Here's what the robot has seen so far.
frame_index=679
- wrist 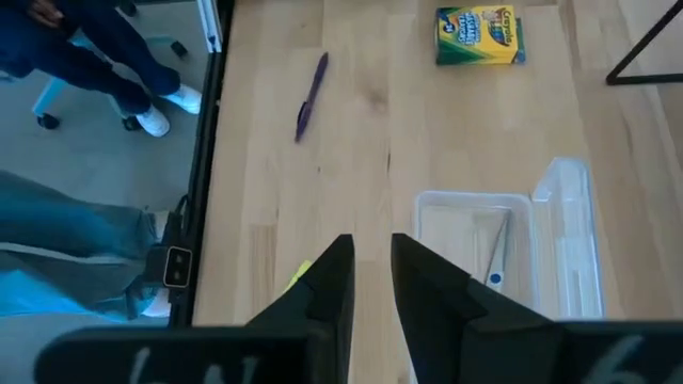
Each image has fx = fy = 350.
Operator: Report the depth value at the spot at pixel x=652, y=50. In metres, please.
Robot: about 0.444 m
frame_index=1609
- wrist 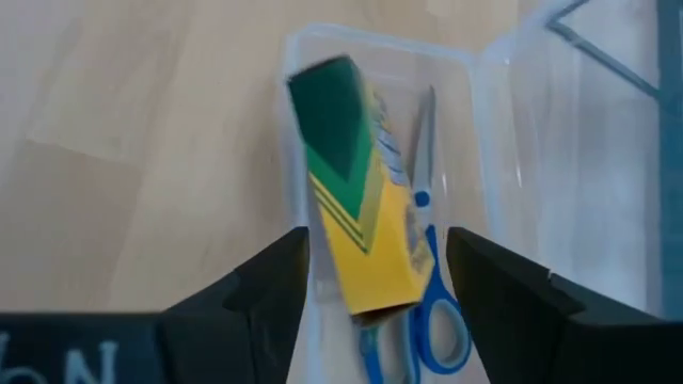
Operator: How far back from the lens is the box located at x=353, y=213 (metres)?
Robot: about 0.137 m
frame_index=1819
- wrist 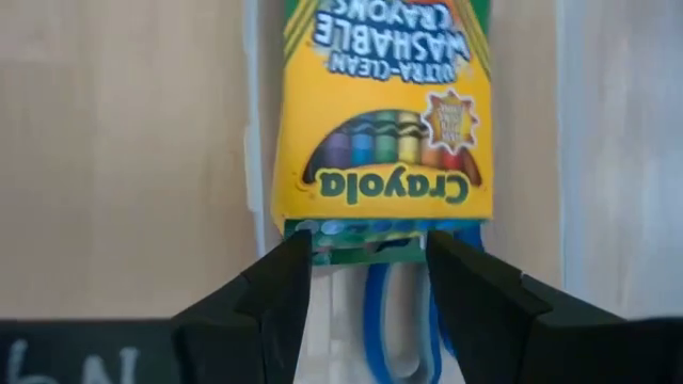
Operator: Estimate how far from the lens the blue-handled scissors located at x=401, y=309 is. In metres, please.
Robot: about 0.152 m
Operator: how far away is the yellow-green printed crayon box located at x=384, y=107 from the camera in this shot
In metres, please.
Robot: about 0.112 m
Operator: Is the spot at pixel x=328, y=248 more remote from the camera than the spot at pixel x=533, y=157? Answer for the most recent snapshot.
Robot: no
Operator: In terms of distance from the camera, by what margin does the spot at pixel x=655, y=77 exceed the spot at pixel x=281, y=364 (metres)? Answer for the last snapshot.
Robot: about 0.126 m
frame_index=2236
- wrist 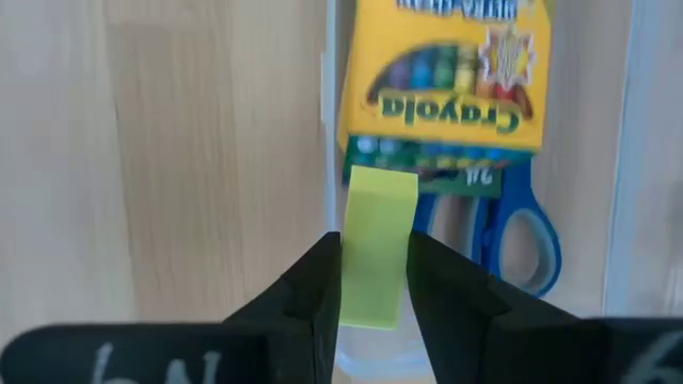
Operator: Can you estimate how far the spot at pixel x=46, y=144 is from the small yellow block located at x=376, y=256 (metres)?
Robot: about 0.144 m
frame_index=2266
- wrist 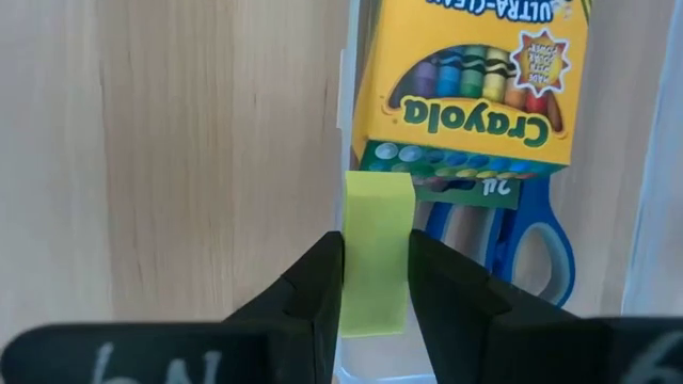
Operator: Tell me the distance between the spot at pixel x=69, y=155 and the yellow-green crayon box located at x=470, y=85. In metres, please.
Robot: about 0.151 m
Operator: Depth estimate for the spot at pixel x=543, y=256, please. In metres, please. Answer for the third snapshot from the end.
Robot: about 0.177 m
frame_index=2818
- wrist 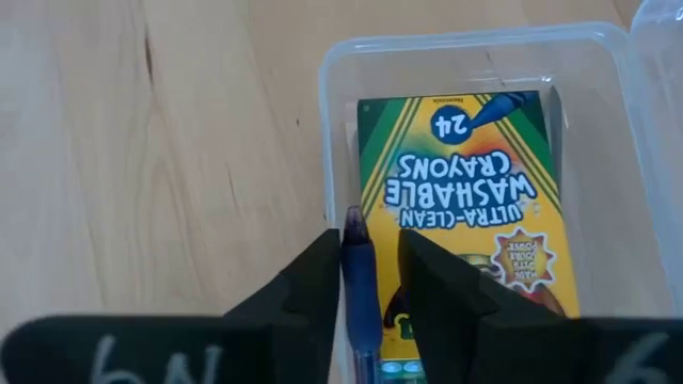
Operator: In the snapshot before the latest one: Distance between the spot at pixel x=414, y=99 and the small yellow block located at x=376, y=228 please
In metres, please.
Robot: about 0.048 m
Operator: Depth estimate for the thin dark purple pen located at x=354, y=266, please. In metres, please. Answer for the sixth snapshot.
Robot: about 0.105 m
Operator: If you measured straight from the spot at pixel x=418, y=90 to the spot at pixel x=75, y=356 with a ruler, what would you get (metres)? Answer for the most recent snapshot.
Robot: about 0.166 m
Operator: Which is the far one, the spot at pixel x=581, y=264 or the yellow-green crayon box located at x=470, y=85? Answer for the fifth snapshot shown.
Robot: the spot at pixel x=581, y=264
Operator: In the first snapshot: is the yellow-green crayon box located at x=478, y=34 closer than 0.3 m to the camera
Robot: no
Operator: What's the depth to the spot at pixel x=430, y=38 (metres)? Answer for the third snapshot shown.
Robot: about 0.116 m
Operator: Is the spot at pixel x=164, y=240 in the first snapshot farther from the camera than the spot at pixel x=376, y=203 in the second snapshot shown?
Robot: yes
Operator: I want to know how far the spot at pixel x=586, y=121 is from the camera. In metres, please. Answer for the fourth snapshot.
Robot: about 0.175 m
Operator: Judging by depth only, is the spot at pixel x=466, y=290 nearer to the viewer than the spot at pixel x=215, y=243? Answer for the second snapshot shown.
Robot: yes
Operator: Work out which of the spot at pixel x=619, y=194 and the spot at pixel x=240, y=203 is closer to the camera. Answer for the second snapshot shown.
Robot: the spot at pixel x=240, y=203
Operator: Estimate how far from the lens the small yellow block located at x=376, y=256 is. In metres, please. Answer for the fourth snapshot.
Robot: about 0.108 m
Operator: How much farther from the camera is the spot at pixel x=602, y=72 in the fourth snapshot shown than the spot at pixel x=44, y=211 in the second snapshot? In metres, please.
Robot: 0.027 m
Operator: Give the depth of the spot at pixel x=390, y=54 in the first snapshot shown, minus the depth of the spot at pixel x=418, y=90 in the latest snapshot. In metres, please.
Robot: 0.314 m
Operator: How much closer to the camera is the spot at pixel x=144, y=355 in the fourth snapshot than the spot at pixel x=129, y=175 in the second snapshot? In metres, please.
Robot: 0.126 m
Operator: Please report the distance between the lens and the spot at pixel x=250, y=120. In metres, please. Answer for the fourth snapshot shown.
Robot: about 0.152 m
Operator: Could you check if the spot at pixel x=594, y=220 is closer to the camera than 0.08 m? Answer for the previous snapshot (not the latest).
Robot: no
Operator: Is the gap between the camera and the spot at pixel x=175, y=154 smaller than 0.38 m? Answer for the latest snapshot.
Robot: yes
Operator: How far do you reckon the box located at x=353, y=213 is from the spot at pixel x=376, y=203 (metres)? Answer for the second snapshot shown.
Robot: about 0.010 m
